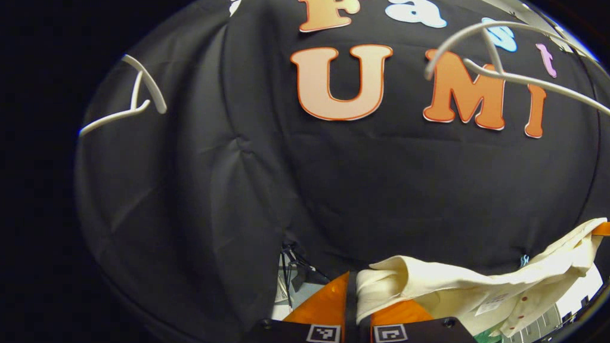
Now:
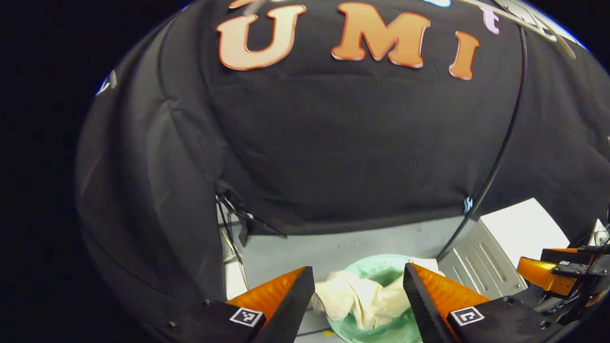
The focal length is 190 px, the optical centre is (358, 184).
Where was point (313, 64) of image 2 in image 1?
[402, 124]
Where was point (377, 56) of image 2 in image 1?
[465, 118]
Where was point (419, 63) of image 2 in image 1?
[501, 126]
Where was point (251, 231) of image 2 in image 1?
[308, 279]
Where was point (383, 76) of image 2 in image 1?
[469, 141]
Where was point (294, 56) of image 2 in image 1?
[382, 111]
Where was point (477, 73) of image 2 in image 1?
[546, 129]
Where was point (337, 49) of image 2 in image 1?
[428, 110]
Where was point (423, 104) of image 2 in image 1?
[500, 169]
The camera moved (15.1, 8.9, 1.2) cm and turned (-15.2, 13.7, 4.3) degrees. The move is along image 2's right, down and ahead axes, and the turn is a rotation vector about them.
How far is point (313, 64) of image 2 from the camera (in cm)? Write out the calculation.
In image 1: (402, 124)
Lens distortion: too large to triangulate
Depth by eye ≈ 53.7 cm
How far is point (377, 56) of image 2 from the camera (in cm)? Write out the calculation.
In image 1: (465, 118)
Lens distortion: too large to triangulate
Depth by eye ≈ 53.6 cm
